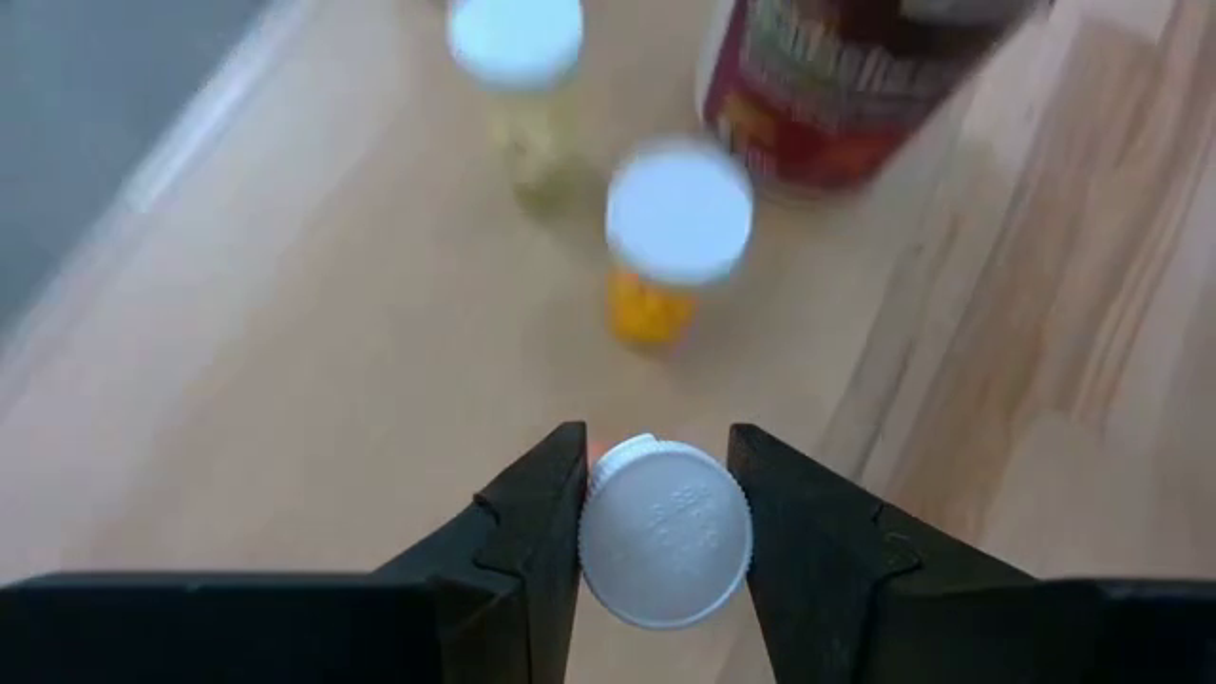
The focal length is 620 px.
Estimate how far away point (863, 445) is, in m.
0.197
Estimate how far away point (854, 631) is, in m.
0.063
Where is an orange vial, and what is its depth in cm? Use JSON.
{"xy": [669, 240], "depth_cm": 9.9}
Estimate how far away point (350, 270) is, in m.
0.161
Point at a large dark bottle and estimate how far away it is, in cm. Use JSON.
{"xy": [848, 86], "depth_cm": 12.2}
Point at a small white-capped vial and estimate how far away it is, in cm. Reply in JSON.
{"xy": [662, 529], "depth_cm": 8.1}
